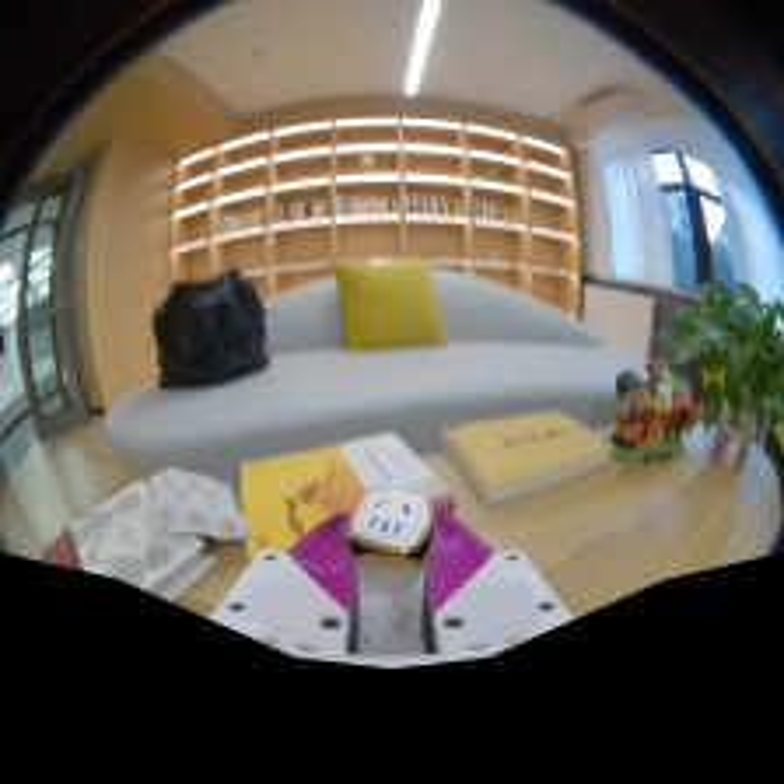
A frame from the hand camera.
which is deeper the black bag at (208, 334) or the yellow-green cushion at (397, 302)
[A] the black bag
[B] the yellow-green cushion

B

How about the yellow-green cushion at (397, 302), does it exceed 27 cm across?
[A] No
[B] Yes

B

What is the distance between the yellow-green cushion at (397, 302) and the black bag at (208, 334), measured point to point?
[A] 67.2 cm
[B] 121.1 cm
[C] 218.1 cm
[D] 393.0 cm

A

